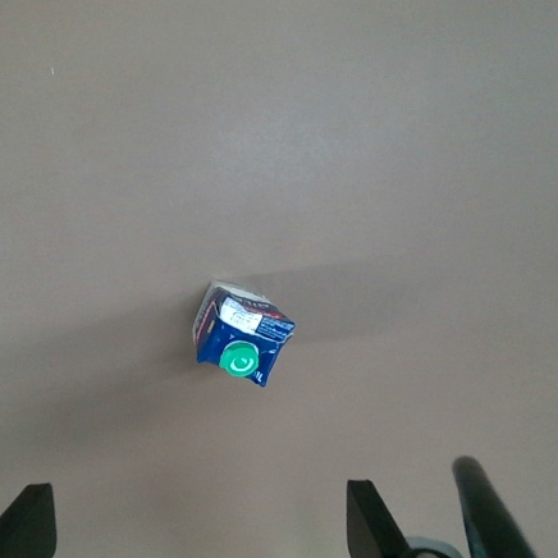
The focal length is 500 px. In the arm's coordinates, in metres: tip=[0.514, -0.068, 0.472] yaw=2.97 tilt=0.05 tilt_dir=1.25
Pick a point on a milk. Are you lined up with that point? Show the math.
Milk: pixel (243, 338)
Where the gripper would land: (220, 323)
Gap right in the image ≈ 0.021 m
Gap up in the image ≈ -0.014 m
Image right, in the arm's axes = (cos(yaw), sin(yaw)) = (cos(2.97), sin(2.97)) = (-0.985, 0.171)
Image up, in the arm's axes = (-sin(yaw), cos(yaw)) = (-0.171, -0.985)
Move = gap right × image right + gap up × image up = 0.021 × (-0.985, 0.171) + (-0.014) × (-0.171, -0.985) = (-0.018, 0.017) m
Goal = tip + move = (0.514, -0.068) + (-0.018, 0.017) = (0.496, -0.051) m
Length of the move = √((-0.018)² + 0.017²) = 0.025 m
Lined up (within 0.02 m)? 0.025 ≥ 0.02, so no
